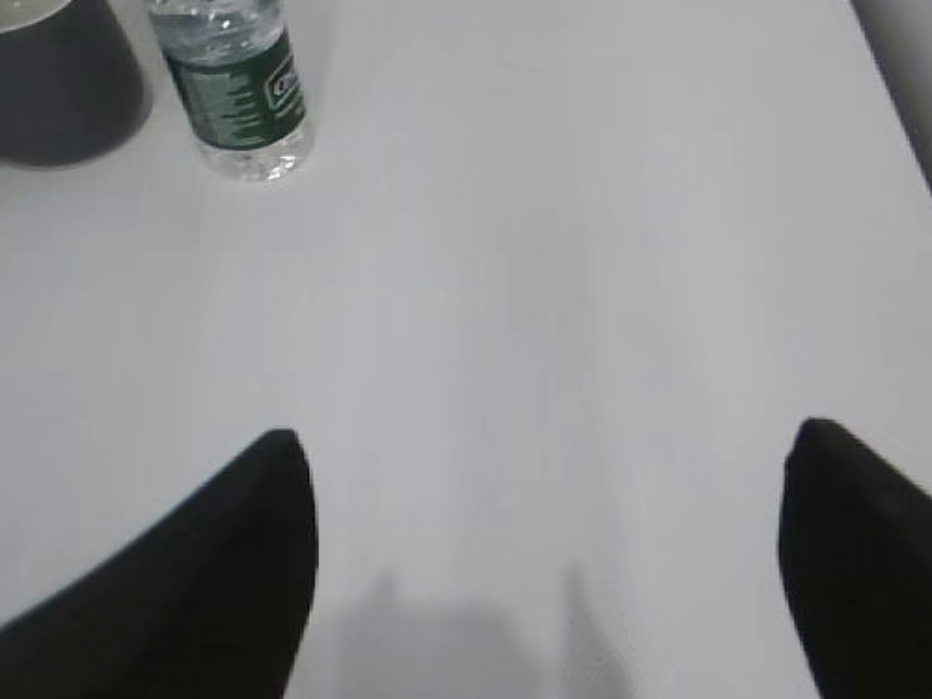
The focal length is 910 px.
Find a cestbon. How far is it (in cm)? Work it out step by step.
Location: (220, 53)
Opposite edges: (161, 49), (285, 17)
Span in the image = √((285 - 161)² + (49 - 17)²) = 128 px
True span ≈ 5.6 cm
Depth = focal length × true span / span in the image = 910 × 5.6 / 128 = 39.8 cm
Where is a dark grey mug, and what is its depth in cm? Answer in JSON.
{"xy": [36, 53], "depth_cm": 40.2}
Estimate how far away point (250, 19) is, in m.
0.407
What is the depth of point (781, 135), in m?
0.503
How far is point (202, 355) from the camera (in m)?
0.410
